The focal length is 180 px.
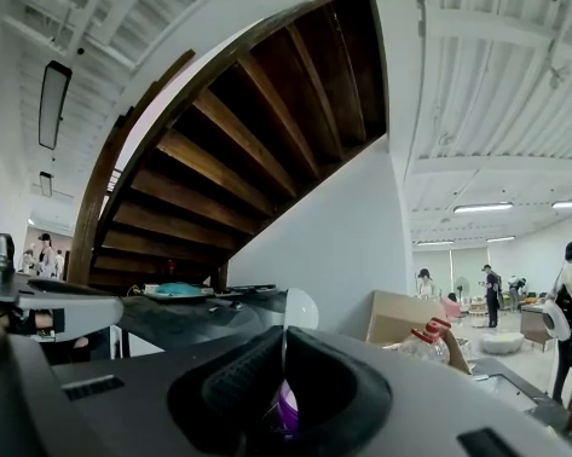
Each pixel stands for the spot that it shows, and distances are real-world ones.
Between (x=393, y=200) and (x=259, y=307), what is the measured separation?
133.8 cm

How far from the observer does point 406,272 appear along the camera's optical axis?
1.24 m

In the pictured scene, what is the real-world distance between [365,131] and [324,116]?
0.65 m

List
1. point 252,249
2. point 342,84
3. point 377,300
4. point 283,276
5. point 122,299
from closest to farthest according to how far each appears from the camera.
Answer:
point 122,299 < point 342,84 < point 377,300 < point 283,276 < point 252,249

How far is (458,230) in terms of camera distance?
326.2 centimetres

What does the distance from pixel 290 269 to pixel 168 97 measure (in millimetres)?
1514

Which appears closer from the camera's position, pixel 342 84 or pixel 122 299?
pixel 122 299

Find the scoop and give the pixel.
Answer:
[300, 310]

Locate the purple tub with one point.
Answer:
[287,408]

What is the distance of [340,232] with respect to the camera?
4.926ft

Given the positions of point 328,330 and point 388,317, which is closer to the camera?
point 388,317

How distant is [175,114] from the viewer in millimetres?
684

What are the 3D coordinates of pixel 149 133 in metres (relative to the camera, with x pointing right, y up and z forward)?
(-0.671, 0.476, 0.729)

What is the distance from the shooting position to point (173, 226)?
1244mm

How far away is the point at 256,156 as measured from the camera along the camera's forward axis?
3.708 ft

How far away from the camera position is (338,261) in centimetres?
145.8

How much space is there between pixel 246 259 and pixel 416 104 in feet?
6.47

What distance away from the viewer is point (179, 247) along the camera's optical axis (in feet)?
4.88

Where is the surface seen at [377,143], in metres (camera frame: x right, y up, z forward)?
(0.853, 0.808, 1.526)
